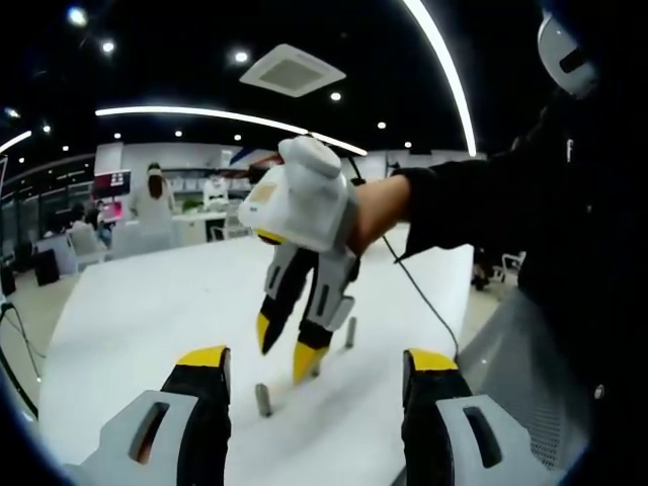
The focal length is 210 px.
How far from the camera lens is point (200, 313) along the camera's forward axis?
0.419 m

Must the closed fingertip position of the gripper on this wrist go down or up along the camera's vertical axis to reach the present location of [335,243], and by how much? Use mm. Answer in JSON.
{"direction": "up", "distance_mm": 64}

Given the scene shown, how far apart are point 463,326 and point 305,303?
1.269ft

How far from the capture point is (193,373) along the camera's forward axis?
0.071 metres

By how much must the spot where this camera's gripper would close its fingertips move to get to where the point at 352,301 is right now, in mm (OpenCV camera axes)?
(22, -16, 59)

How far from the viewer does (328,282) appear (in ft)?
0.569

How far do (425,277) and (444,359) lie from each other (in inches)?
27.58

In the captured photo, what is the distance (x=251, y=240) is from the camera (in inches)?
48.46

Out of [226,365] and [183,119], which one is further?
[183,119]

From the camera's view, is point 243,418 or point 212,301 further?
point 212,301

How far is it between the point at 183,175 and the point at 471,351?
5.408 meters

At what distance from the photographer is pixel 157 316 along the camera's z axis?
0.367m

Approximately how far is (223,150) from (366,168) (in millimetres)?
3838

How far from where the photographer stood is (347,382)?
27.0cm

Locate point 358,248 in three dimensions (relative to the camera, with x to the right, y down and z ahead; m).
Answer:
(0.031, -0.002, 0.178)

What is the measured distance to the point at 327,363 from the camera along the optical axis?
1.012ft

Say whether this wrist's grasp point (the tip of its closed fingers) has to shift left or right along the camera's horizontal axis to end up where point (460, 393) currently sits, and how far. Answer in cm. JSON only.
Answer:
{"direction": "right", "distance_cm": 5.2}

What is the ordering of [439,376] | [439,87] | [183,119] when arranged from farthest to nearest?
1. [183,119]
2. [439,87]
3. [439,376]

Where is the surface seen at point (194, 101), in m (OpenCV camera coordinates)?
(-2.238, -2.631, 2.598)

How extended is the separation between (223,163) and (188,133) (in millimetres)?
1310

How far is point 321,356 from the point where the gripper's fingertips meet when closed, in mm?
76

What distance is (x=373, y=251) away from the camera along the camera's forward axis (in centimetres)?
108.5

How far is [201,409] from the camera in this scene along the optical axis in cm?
5.1

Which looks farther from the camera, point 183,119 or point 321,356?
point 183,119

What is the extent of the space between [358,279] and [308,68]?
2.328 m

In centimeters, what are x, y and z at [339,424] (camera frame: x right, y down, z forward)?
(2.1, 20.9, 19.5)

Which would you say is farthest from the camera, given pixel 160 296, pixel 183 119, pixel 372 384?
pixel 183 119
